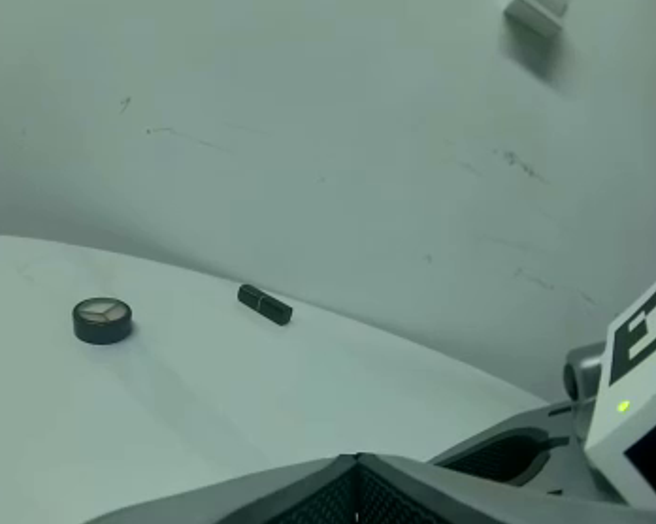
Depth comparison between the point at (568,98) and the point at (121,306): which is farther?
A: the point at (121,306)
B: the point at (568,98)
B
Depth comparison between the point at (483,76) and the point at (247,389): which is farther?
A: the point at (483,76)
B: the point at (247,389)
A
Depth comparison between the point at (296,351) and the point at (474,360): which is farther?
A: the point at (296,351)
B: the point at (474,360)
B
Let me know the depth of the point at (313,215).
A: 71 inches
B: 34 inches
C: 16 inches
C
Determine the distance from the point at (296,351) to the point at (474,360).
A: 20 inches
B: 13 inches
B
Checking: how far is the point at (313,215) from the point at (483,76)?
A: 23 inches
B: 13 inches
B
